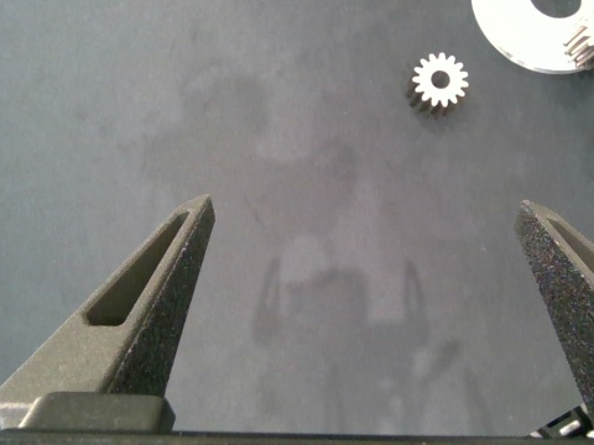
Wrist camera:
Depth estimate for the gear located at [437, 85], please.

0.312 m.

Quick check: width of the gear located at [437, 85]?

0.040 m.

